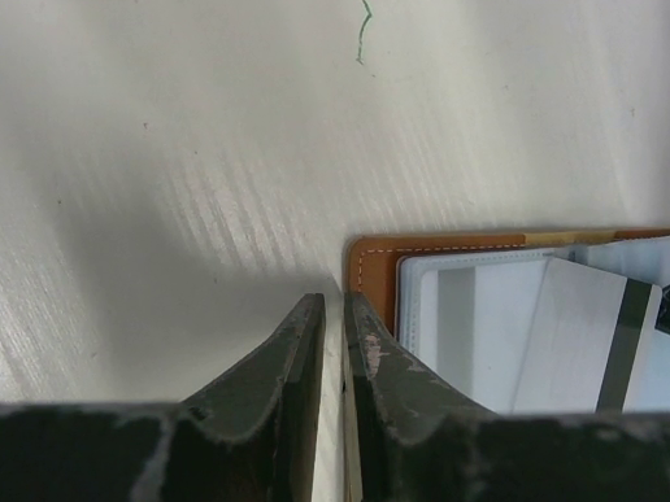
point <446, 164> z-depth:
156 millimetres
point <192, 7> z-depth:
125 millimetres
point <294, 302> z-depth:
144 millimetres
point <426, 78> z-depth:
150 millimetres
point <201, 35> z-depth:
126 millimetres
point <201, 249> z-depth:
133 millimetres
